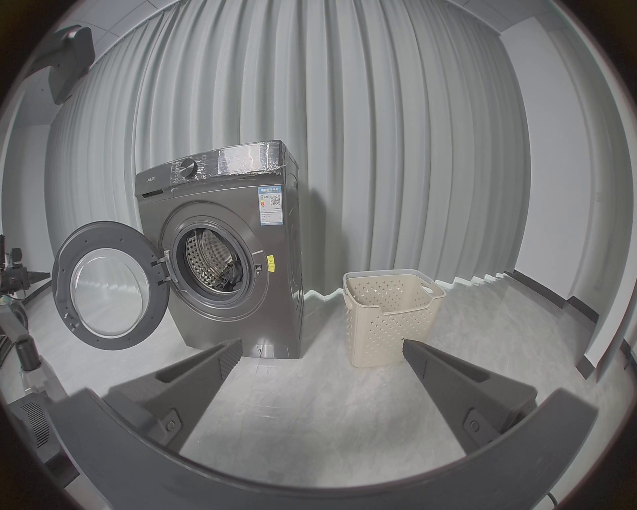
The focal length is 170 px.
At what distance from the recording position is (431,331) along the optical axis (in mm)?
802

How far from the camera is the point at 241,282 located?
710mm

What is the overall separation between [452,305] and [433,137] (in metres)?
1.15

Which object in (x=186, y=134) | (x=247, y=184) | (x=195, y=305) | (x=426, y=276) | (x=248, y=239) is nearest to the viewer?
(x=247, y=184)

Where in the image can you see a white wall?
(564, 167)

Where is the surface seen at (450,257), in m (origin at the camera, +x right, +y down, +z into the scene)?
(1.040, 0.027, 1.154)

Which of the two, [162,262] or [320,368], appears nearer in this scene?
[162,262]

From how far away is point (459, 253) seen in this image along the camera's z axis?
1.13m

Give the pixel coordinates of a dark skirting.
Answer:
[575, 303]

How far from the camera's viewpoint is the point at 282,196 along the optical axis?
0.46 meters

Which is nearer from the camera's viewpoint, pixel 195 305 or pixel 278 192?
pixel 278 192

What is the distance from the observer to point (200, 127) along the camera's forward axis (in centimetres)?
77.7

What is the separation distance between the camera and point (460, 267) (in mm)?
1205

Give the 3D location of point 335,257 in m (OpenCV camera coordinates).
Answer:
(0.112, 0.022, 1.119)

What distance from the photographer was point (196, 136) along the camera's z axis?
788mm

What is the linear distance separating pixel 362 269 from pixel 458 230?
31.66 inches

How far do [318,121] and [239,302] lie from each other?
1007mm

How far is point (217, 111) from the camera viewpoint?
2.489 feet

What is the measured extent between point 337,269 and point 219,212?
32.99 inches
